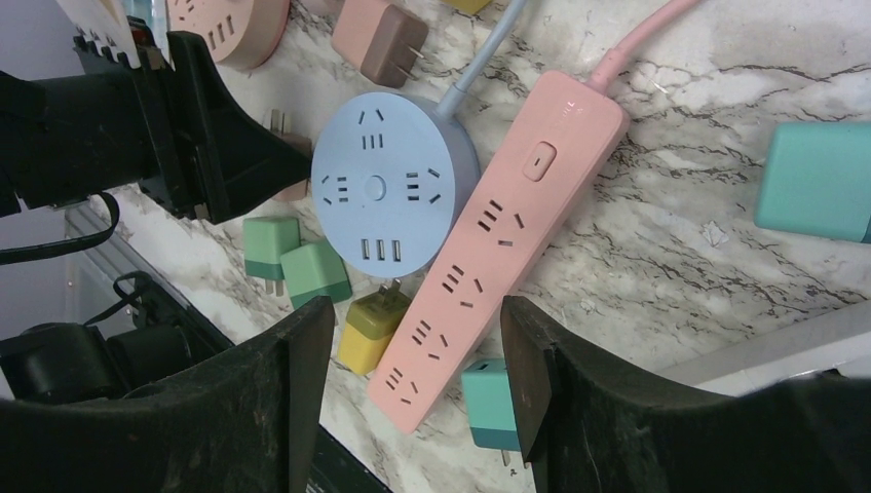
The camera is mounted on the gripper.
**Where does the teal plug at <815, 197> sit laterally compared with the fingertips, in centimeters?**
Close to 14.2 cm to the right.

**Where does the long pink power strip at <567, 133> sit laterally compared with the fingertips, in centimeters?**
Close to 6.5 cm to the right.

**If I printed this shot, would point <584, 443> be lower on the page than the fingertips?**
Yes.

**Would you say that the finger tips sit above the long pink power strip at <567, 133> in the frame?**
No.

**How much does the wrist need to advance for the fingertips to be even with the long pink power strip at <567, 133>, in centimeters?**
About 8.5 cm, forward only.

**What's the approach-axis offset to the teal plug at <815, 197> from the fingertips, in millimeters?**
Something like 32 mm.

